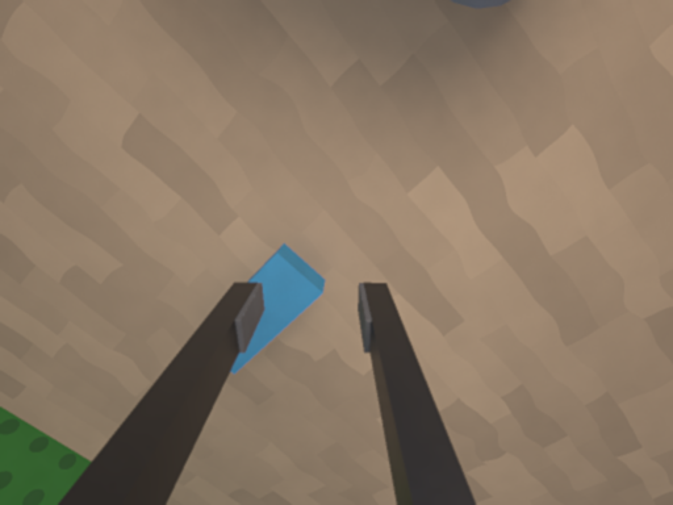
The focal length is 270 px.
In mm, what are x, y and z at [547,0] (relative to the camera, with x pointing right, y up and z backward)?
(99, 118, -125)

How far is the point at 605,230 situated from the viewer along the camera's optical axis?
0.160m

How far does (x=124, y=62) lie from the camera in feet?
0.457

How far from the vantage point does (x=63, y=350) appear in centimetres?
20.4

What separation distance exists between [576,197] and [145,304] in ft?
0.927

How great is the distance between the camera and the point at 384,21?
0.130 metres

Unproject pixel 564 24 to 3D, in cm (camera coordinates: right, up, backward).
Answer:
(10.9, 10.9, -12.8)

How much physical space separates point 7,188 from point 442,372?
309mm

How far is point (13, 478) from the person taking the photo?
14.56 inches

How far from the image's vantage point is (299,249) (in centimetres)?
17.1

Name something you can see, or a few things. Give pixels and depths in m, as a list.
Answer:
- block (281,297): 0.161 m

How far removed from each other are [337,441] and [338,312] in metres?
0.126

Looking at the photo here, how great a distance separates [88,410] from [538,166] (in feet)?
1.230

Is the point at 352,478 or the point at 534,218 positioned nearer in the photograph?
the point at 534,218

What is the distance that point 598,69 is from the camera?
134mm

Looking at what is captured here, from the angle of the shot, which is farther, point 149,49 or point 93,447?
point 93,447

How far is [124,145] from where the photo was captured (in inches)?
6.02
